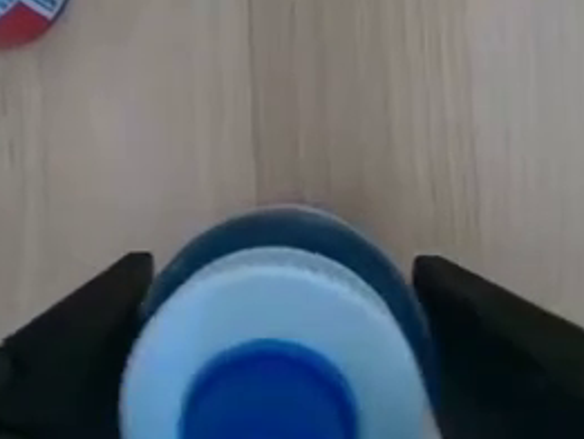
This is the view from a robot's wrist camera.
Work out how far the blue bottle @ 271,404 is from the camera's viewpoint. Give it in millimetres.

55 millimetres

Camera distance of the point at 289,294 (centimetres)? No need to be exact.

6 centimetres

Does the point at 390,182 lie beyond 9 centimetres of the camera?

yes

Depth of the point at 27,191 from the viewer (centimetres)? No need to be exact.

16 centimetres

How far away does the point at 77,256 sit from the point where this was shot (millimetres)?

160 millimetres

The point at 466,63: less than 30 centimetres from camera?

yes

